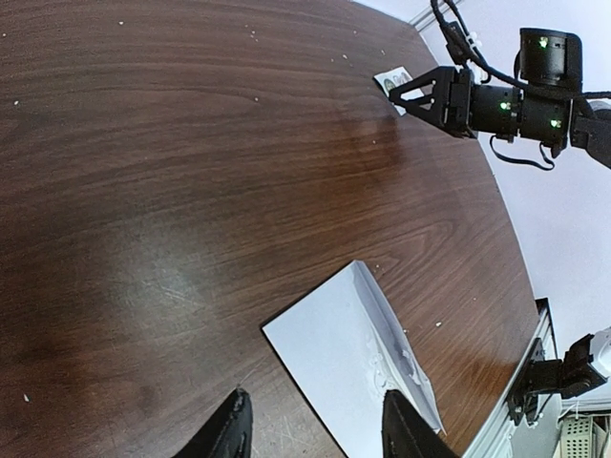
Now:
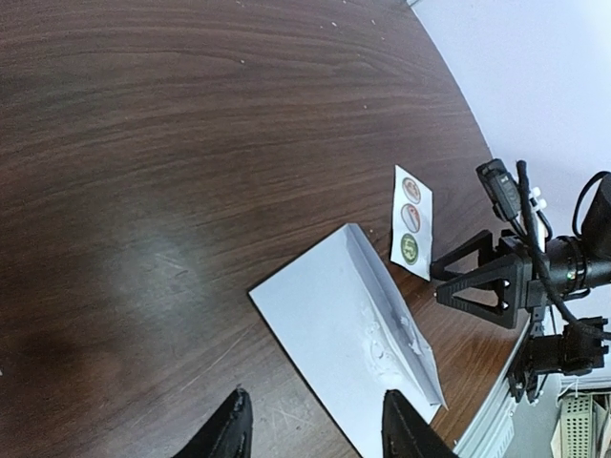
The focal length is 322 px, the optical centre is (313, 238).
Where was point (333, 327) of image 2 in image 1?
[339, 359]
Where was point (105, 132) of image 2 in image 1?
[125, 172]
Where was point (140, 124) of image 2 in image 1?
[159, 164]
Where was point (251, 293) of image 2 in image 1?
[264, 328]
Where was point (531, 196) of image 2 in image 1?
moved
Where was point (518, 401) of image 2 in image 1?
[517, 424]
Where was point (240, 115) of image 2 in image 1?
[254, 155]
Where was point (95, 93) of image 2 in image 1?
[115, 132]
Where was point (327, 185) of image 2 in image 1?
[337, 223]
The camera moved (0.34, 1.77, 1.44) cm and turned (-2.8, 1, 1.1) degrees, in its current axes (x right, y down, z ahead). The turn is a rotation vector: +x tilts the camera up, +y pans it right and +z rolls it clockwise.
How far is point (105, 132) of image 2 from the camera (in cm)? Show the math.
Match in image 1: (125, 172)
Lens distortion: too large to triangulate
Depth by eye ≈ 17.5 cm
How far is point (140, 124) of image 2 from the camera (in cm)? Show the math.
Match in image 1: (159, 164)
Lens distortion: too large to triangulate
Depth by eye ≈ 19.1 cm
